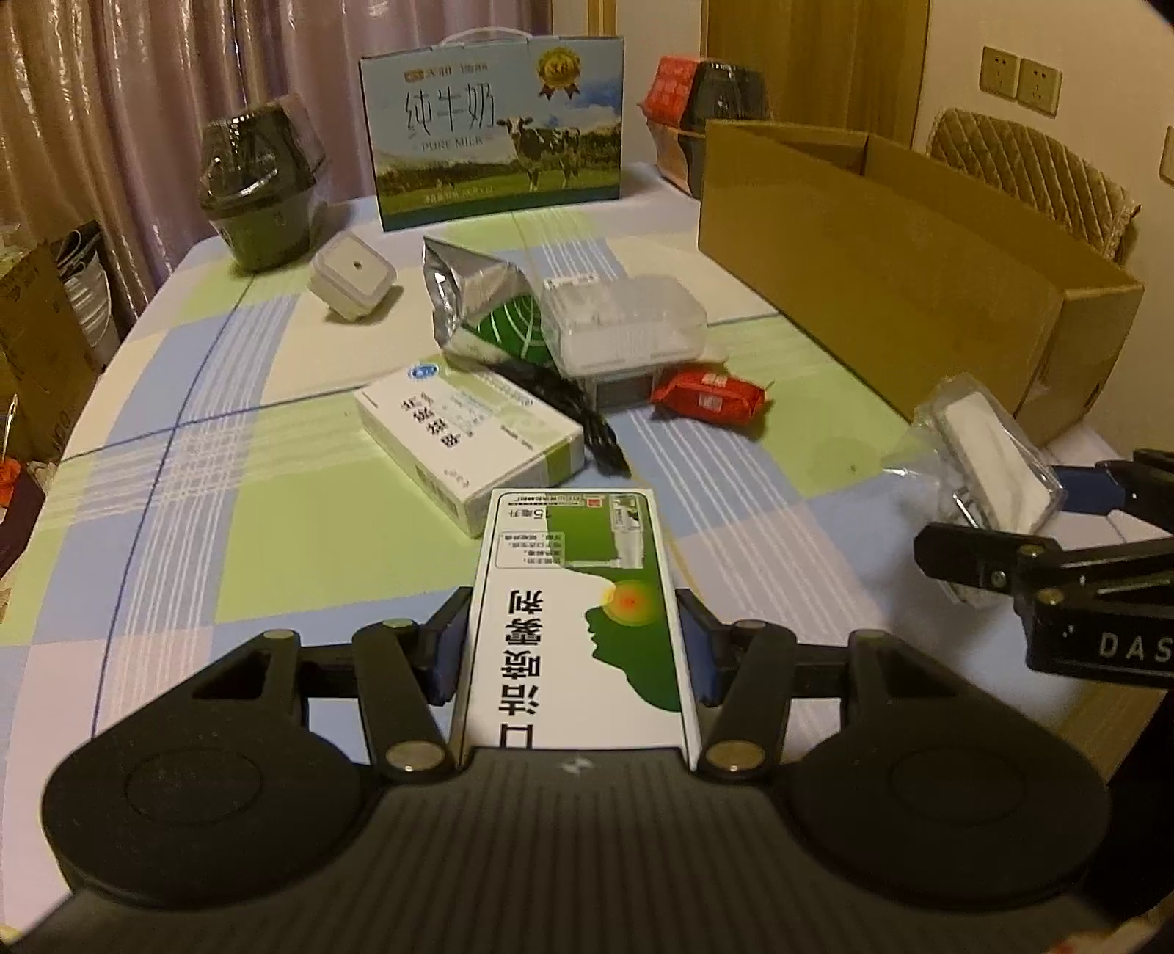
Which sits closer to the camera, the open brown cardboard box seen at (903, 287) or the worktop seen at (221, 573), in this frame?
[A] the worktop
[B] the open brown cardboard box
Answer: [A]
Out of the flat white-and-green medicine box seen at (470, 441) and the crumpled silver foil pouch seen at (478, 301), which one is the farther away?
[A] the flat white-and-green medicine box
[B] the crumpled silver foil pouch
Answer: [B]
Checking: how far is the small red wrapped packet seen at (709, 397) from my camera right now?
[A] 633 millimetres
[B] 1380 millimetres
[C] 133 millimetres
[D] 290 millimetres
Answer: [D]
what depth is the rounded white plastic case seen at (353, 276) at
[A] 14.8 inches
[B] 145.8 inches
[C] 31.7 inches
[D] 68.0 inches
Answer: [A]
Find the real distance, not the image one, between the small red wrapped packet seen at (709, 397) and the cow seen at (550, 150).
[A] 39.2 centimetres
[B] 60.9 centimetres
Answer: [A]
